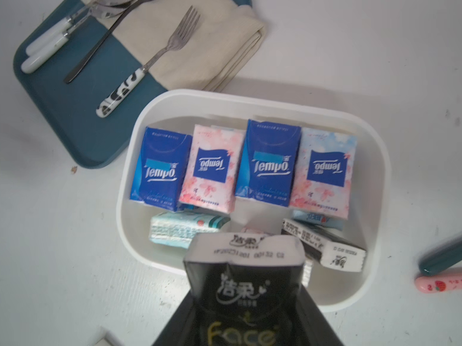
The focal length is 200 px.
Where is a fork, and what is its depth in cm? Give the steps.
Location: (182, 33)
Endpoints: (102, 117), (198, 14)
Span in the image = √((198 - 102)² + (117 - 14)²) = 141 px
Actual span ≈ 18.5 cm
Distance from the camera = focal length · actual span / span in the image = 200 · 18.5 / 141 = 26.2 cm
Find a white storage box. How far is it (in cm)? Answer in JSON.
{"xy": [182, 108], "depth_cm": 22.1}
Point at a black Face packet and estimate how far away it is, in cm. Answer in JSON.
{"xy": [252, 280], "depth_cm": 6.4}
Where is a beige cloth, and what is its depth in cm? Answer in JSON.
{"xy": [226, 40], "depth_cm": 24.9}
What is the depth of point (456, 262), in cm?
22.1
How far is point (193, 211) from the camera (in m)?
0.22
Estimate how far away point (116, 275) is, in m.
0.26
